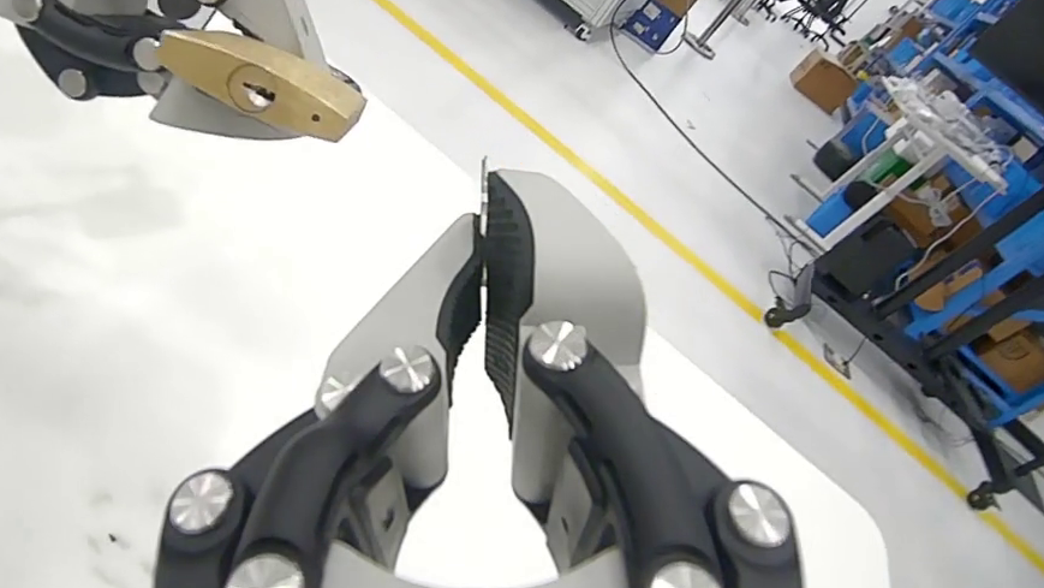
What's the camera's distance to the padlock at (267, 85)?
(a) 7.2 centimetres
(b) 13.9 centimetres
b
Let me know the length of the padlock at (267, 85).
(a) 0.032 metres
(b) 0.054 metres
b
